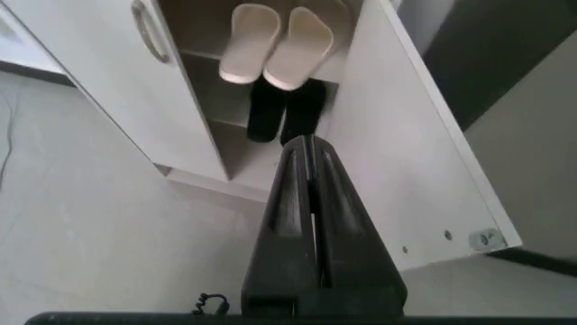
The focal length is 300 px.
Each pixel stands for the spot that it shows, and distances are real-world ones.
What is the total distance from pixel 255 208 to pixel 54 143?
2.826ft

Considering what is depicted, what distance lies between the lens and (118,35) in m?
0.395

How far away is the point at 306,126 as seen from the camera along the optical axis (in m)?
0.748

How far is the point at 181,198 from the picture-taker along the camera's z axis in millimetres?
1078

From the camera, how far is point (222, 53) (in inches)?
22.00

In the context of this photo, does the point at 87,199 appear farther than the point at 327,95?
Yes

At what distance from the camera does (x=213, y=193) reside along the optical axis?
107.9 cm

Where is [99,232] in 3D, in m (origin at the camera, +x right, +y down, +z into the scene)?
(-0.665, 0.258, 1.047)

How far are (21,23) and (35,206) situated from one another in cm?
95.2

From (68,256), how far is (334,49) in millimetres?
1112

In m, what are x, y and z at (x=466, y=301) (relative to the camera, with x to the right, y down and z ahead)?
(0.599, 0.470, 0.965)

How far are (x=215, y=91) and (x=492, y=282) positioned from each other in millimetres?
1096

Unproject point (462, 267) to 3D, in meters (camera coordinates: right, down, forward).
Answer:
(0.609, 0.370, 1.002)

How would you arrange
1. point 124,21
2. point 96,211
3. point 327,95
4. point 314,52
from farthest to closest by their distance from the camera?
point 96,211 → point 327,95 → point 314,52 → point 124,21

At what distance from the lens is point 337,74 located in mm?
553

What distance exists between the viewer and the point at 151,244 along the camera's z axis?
3.378 feet

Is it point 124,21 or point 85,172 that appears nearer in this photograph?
point 124,21

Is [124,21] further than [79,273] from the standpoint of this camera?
No

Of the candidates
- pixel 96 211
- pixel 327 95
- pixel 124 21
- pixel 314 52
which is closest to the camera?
pixel 124 21

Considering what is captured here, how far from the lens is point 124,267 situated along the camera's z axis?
3.292ft

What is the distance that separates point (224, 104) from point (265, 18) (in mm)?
300

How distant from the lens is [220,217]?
1055 millimetres

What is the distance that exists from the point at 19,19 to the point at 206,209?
762 mm
